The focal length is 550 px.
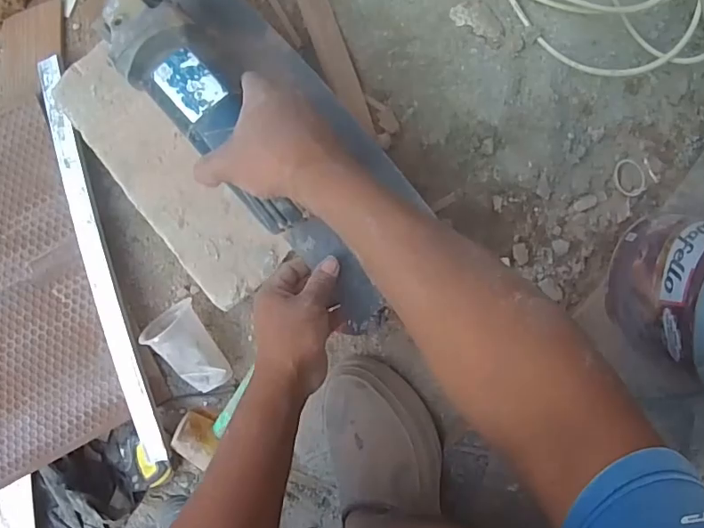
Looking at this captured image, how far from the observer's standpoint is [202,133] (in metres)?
0.399

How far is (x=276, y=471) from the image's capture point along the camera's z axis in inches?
15.04

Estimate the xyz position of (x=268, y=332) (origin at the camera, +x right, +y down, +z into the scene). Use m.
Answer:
(-0.065, 0.053, 0.421)

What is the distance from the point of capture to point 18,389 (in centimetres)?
51.5

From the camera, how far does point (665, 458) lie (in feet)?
0.742

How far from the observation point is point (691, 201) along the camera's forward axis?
1.690 ft

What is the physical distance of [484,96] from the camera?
1.739ft

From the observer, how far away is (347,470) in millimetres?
521

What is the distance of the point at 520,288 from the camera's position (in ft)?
0.989

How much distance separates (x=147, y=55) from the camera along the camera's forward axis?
15.21 inches
